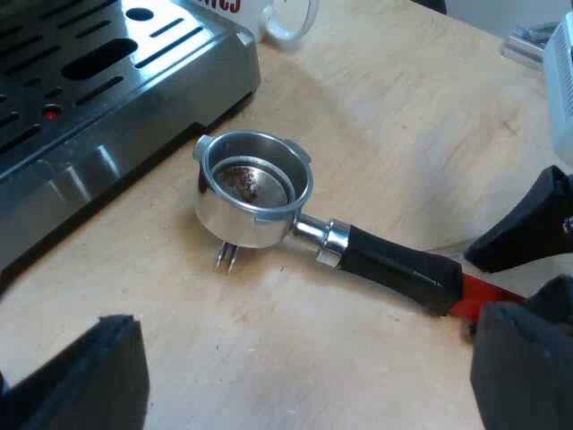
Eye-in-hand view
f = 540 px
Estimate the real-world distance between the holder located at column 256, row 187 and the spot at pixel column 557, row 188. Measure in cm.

About 15.4 centimeters, straight-line.

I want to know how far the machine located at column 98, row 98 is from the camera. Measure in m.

0.306 meters from the camera.

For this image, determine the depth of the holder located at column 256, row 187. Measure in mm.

It's 299 millimeters away.

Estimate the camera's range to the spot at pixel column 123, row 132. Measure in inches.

The depth is 12.0 inches.

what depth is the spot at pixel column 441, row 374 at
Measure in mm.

The spot at pixel column 441, row 374 sits about 293 millimeters away.

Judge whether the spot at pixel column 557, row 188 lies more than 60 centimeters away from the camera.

Nope.

